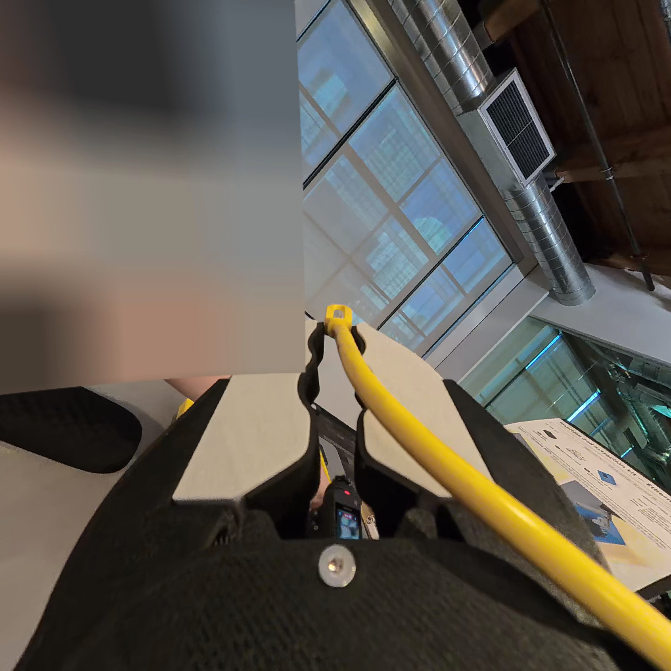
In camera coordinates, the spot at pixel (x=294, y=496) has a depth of 7.1 cm.
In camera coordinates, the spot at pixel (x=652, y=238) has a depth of 292.2 cm.
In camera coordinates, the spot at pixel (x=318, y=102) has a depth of 269.9 cm.
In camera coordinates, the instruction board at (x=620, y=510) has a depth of 42.7 cm.
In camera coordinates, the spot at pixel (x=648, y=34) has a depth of 187.6 cm.
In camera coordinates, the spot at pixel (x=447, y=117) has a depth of 283.9 cm.
